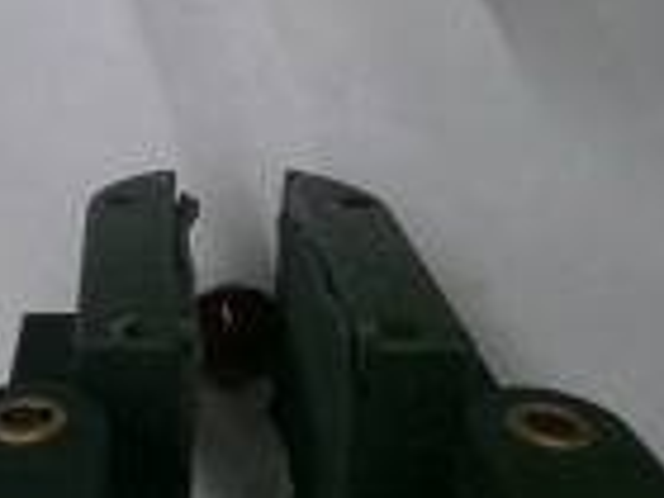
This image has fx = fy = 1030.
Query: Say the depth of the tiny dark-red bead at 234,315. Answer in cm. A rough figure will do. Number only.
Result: 10
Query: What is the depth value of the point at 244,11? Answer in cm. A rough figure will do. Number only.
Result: 13
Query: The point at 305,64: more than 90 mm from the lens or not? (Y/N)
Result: Y
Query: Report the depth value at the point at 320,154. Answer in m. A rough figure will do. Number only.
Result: 0.13
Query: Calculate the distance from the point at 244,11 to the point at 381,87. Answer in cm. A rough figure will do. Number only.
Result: 2
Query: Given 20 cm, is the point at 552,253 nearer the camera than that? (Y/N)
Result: Y
